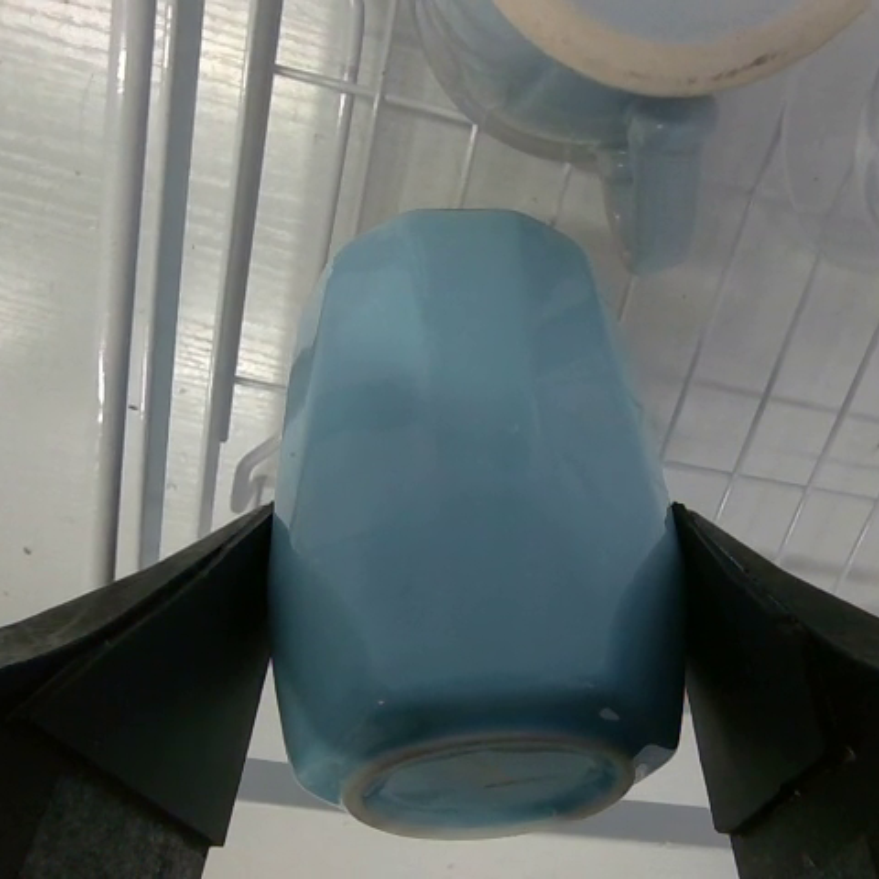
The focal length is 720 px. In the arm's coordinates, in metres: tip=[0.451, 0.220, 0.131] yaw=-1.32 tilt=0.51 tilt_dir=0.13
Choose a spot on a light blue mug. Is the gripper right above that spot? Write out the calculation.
Light blue mug: at (477, 566)
Spot straight below the gripper: (475, 524)
Error right in the image ~ -0.001 m
Error up in the image ~ 0.017 m (as if seen from straight overhead; perspective puts the point's pixel below the landing spot)
Image right, in the arm's axes = (cos(yaw), sin(yaw)) = (cos(-1.32), sin(-1.32)) = (0.248, -0.969)
Image up, in the arm's axes = (-sin(yaw), cos(yaw)) = (0.969, 0.248)
Move = error right * image right + error up * image up = -0.001 * (0.248, -0.969) + 0.017 * (0.969, 0.248) = (0.016, 0.005) m
Goal = tip + move = (0.451, 0.220) + (0.016, 0.005) = (0.467, 0.225) m
Length of the move = sqrt(0.016**2 + 0.005**2) = 0.017 m
Lined up (within 0.02 m)? 0.017 < 0.02, so yes
